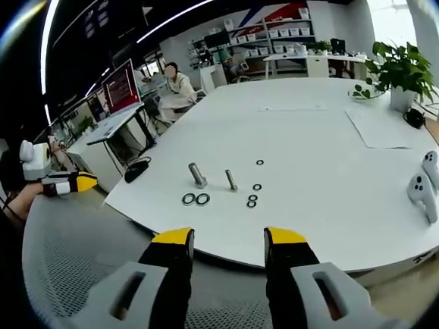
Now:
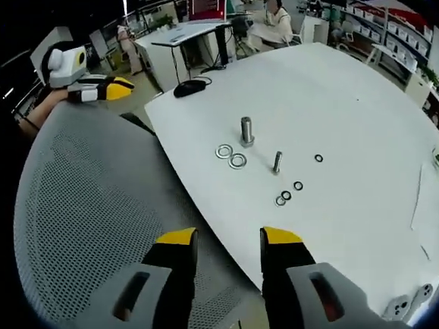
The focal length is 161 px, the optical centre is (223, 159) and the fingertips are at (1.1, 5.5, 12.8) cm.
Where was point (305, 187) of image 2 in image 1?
[263, 185]
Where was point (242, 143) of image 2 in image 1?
[198, 186]
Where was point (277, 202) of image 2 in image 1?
[249, 206]
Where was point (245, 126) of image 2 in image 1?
[193, 169]
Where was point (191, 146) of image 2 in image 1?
[160, 209]
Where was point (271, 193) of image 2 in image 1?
[241, 204]
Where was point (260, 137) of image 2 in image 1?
[209, 176]
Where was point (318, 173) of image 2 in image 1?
[266, 170]
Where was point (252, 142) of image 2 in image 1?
[206, 181]
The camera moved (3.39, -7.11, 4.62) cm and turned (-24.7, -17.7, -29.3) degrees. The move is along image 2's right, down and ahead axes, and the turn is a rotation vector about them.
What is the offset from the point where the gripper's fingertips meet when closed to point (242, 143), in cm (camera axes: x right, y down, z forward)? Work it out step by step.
Match in image 1: (198, 186)
Lens distortion: small
With the camera's turn undone = (198, 186) rotated by (24.7, 17.7, 29.3) degrees = (255, 115)
Shift in y = 115 - 143 = -28 px
Pixels from centre = 115 - 159 = -44 px
Depth = (focal length × move down - pixels from centre × move ahead) / shift = (161 × (-7.11) - (-44) × 4.62) / (-28) = (-1144.71 - (-203.28)) / (-28) = -941.43 / (-28) = 33.6 cm
Right of the camera = (x - centre x) × depth / focal length = (242 - 223) × 33.6 / 161 = 4.0 cm
Down from the camera = (y - centre y) × depth / focal length = (143 - 159) × 33.6 / 161 = -3.3 cm
Offset = (right, down, depth) - fingertips = (4.0, -3.3, 33.6) - (1.1, 5.5, 12.8) = (2.9, -8.8, 20.8) cm
Is that point where the fingertips would close? no
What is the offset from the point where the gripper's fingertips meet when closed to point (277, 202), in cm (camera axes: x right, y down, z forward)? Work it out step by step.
Match in image 1: (249, 206)
Lens distortion: small
With the camera's turn undone = (249, 206) rotated by (24.7, 17.7, 29.3) degrees = (290, 159)
Shift in y = 159 - 202 = -43 px
Pixels from centre = 159 - 159 = 0 px
Depth = (focal length × move down - pixels from centre × move ahead) / shift = (161 × (-7.11) - 0 × 4.62) / (-43) = (-1144.71 - 0) / (-43) = -1144.71 / (-43) = 26.6 cm
Right of the camera ≈ 9.5 cm
Down from the camera ≈ 7.6 cm
Offset = (right, down, depth) - fingertips = (9.5, 7.6, 26.6) - (1.1, 5.5, 12.8) = (8.4, 2.1, 13.8) cm
Is that point where the fingertips would close? no
